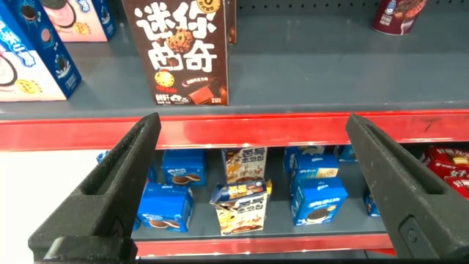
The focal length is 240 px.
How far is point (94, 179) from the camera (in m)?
0.082
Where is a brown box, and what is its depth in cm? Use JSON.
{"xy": [178, 28], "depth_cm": 24.1}
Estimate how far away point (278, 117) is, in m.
0.282
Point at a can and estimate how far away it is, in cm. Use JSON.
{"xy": [398, 12], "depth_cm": 37.8}
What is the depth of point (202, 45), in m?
0.250
